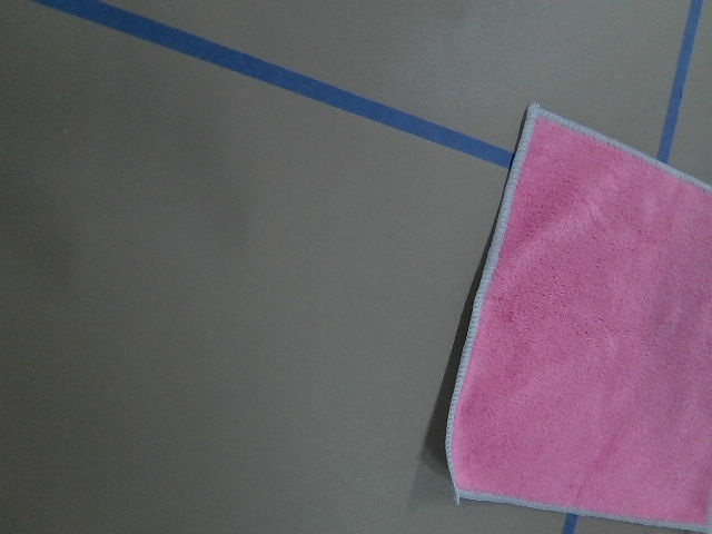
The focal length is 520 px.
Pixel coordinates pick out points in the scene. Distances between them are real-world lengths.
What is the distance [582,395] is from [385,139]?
214 millimetres

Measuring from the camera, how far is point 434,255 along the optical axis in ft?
0.994

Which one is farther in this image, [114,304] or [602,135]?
[602,135]

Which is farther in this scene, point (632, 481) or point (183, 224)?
point (632, 481)

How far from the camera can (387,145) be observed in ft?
0.944

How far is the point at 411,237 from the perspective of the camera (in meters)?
0.297

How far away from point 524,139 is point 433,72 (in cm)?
7.0

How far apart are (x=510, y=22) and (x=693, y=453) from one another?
13.19 inches

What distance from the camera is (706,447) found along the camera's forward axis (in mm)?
387

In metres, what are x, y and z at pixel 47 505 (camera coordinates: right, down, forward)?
(-0.151, 0.116, 0.251)

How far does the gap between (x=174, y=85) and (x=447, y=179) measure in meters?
0.155

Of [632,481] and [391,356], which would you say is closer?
[391,356]

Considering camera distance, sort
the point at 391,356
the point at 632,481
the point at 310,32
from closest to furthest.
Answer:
the point at 310,32, the point at 391,356, the point at 632,481

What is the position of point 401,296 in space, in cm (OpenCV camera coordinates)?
(2.6, 1.6, 29.9)

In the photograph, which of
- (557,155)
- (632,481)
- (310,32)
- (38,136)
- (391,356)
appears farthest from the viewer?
(632,481)

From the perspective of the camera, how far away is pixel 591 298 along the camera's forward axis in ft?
1.117

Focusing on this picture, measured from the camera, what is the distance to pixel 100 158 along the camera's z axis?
244 millimetres

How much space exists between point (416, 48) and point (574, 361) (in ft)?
0.724

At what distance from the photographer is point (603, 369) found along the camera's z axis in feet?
1.143

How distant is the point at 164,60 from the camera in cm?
24.9

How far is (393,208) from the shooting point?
0.959 ft

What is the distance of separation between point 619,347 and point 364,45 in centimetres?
25.7

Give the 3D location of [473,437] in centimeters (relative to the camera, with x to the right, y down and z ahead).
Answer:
(7.3, 10.5, 32.1)
